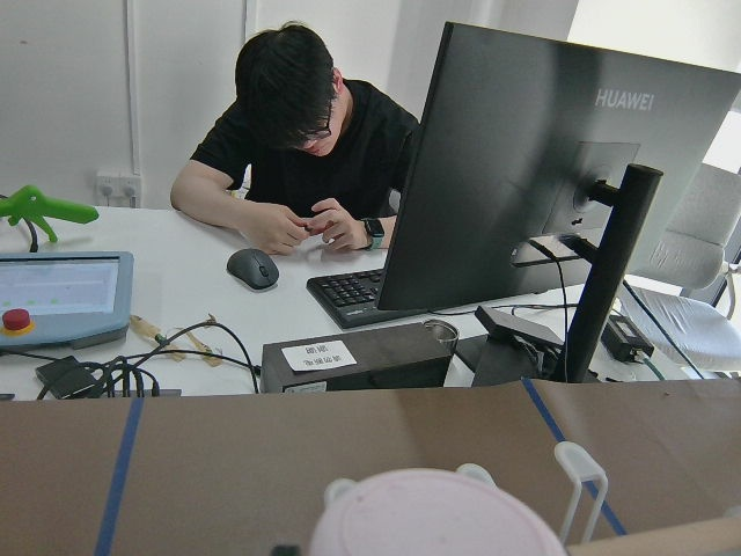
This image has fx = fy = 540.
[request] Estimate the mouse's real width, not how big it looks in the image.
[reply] 62 mm
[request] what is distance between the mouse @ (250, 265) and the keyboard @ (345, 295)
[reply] 168 mm
